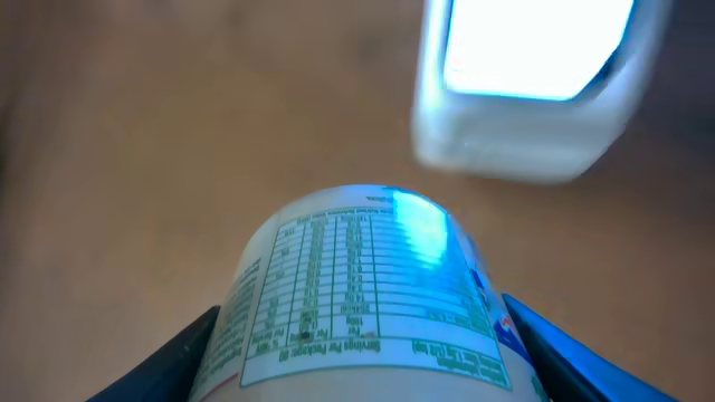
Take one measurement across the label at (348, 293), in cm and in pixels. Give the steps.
Actual size ≈ 4.4 cm
Opposite edges: (260, 292), (479, 295)
Apparent size = √((479 − 260)² + (295 − 292)²) = 219 px
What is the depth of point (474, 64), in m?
0.153
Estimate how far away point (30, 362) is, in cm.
31.8
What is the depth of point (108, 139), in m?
0.309
